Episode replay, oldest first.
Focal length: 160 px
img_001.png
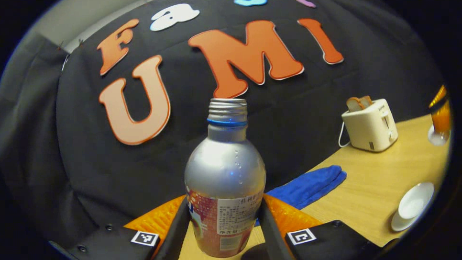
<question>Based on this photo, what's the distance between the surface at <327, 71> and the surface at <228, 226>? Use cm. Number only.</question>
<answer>59.4</answer>
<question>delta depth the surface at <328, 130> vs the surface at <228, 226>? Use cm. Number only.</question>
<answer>34.8</answer>
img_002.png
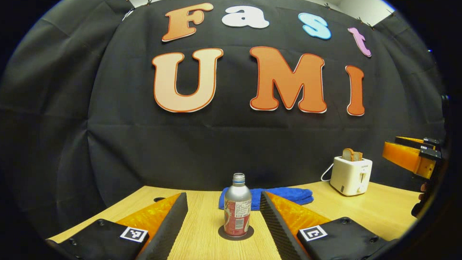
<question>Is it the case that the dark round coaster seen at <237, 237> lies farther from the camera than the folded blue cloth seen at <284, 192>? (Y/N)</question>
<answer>N</answer>
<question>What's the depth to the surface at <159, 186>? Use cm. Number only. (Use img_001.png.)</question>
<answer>36.4</answer>
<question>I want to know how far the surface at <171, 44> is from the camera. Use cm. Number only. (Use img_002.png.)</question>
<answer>50.3</answer>
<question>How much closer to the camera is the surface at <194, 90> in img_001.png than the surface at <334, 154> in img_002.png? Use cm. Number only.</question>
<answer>18.5</answer>
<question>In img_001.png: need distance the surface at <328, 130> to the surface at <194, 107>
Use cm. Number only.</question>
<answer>43.1</answer>
